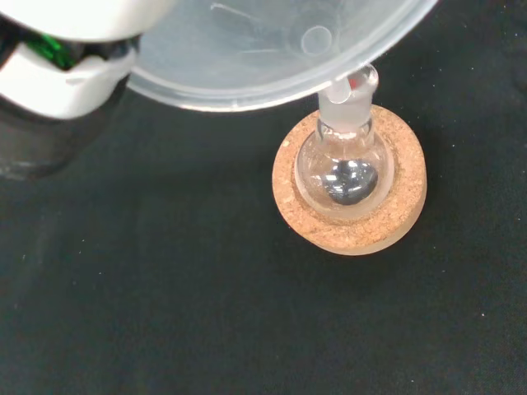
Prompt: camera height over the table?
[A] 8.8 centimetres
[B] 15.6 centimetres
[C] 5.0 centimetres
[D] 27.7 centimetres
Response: [D] 27.7 centimetres

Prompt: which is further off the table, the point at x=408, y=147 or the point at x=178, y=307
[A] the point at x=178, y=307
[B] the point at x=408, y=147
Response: [B] the point at x=408, y=147

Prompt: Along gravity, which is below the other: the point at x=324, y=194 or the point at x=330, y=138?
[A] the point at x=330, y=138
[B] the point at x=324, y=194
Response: [B] the point at x=324, y=194

